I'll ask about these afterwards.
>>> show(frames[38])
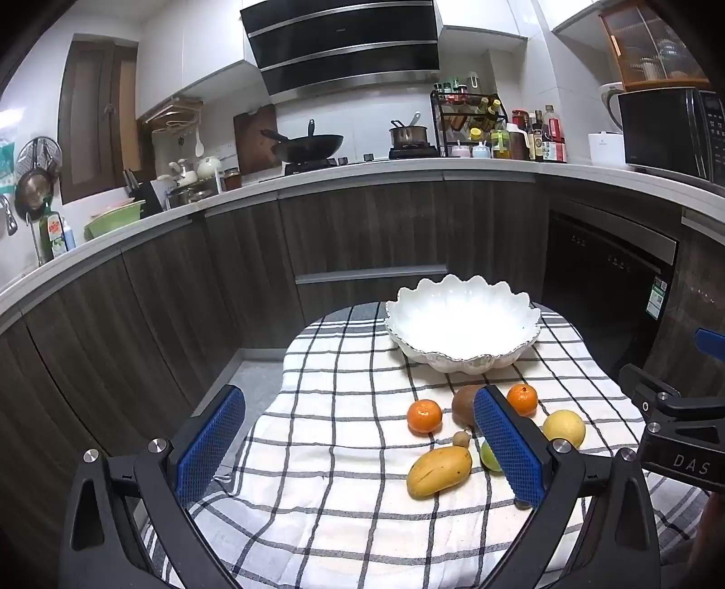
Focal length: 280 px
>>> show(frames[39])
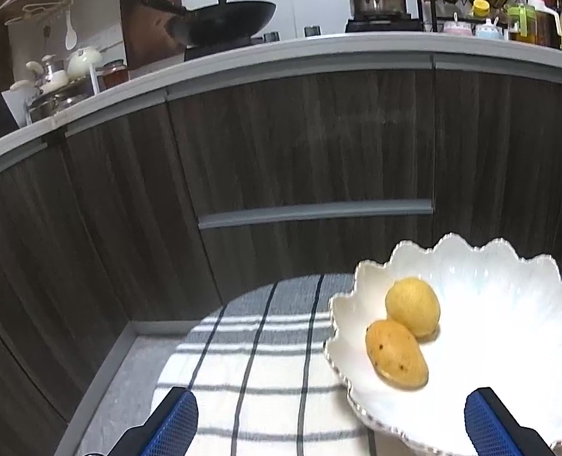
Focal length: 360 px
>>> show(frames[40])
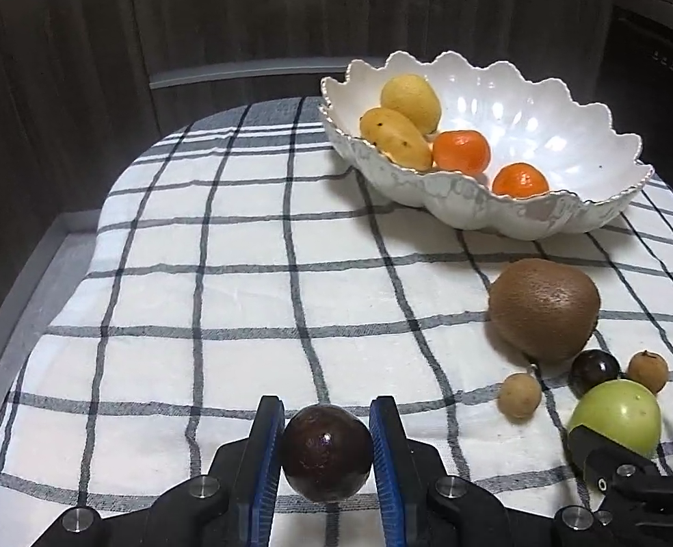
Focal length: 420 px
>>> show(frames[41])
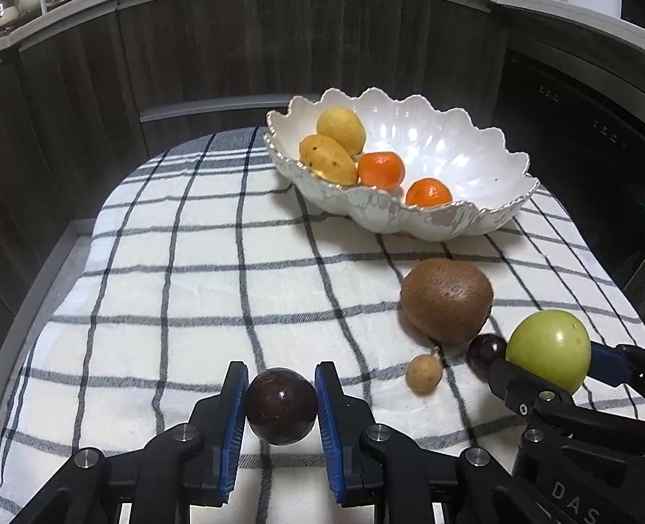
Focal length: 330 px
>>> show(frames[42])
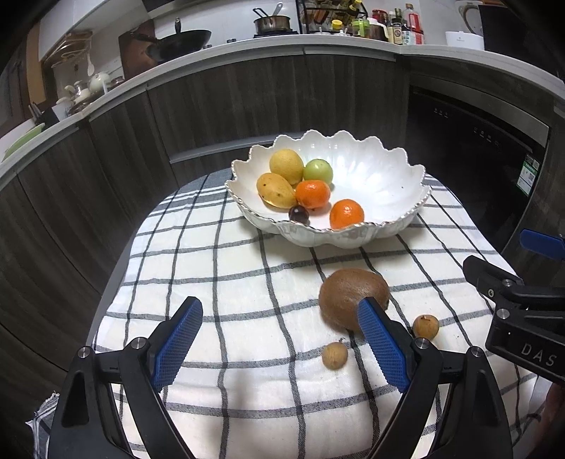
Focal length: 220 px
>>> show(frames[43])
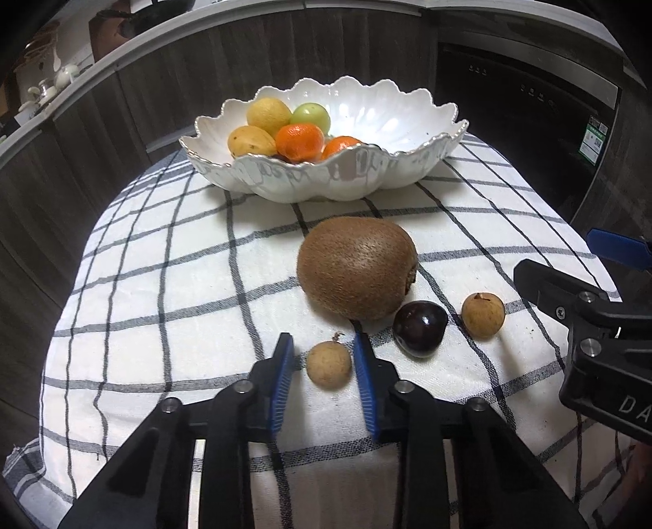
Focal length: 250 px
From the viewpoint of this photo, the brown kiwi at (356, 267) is 10.8 cm away.
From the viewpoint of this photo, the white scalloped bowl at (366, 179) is 15.2 cm away.
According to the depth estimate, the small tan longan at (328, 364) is 10.6 cm from the camera.
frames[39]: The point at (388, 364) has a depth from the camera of 28.5 cm.
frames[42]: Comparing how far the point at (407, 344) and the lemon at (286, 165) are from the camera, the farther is the lemon at (286, 165).
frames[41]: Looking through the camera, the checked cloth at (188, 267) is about 25.0 cm away.
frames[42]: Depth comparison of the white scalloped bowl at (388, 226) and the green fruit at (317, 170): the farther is the green fruit.
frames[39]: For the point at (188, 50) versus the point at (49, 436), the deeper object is the point at (188, 50).
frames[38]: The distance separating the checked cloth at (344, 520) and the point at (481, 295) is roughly 49.4 cm.
